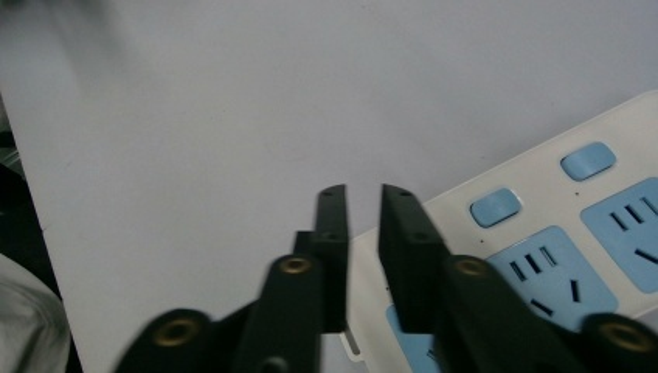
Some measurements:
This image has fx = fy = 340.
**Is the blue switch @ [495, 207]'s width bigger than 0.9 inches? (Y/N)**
N

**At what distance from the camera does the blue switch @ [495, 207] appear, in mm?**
136 millimeters

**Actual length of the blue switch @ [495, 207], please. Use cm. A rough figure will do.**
2 centimeters

